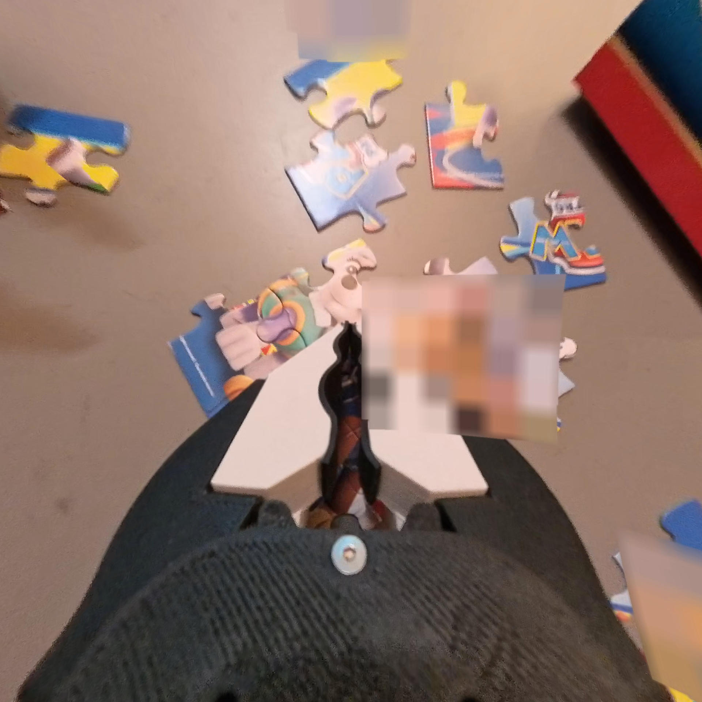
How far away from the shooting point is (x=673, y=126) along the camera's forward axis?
15.4 cm

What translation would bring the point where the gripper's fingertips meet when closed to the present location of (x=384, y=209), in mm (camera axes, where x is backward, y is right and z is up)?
(-19, 20, 68)

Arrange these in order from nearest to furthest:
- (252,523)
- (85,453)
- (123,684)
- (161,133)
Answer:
1. (123,684)
2. (252,523)
3. (85,453)
4. (161,133)

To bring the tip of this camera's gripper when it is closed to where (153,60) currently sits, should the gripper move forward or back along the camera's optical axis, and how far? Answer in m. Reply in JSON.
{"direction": "forward", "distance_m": 0.022}

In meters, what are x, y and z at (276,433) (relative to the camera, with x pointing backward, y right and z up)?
(-0.077, -0.019, -0.021)

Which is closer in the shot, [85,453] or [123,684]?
[123,684]

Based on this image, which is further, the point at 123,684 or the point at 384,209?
the point at 384,209

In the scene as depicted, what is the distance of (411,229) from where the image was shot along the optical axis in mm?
171

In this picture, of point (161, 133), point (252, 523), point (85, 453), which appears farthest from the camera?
point (161, 133)

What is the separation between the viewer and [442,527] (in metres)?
0.058

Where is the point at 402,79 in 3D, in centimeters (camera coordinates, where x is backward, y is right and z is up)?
(-18.5, 3.2, 17.0)

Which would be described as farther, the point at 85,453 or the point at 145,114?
the point at 145,114

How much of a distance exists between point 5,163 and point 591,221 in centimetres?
33.3

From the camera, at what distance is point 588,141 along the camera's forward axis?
0.187 metres

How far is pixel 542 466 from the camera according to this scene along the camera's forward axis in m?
0.156

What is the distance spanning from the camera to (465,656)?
0.040 metres

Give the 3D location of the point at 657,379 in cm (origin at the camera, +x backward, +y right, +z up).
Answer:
(-16.7, 17.3, -1.6)

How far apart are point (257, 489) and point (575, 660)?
0.057 metres

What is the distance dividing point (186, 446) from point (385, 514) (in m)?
0.110

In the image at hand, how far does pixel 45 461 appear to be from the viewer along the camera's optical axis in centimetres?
14.0

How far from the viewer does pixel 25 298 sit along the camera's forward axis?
15.0 cm

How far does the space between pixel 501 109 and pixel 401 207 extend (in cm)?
9.6

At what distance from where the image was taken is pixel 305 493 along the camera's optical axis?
0.070 metres

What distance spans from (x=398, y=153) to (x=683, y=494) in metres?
0.247

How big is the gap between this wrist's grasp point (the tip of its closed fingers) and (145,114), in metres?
0.170

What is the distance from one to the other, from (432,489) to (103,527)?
0.528 ft

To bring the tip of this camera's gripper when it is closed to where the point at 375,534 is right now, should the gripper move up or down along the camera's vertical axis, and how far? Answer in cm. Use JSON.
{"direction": "down", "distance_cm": 4.7}
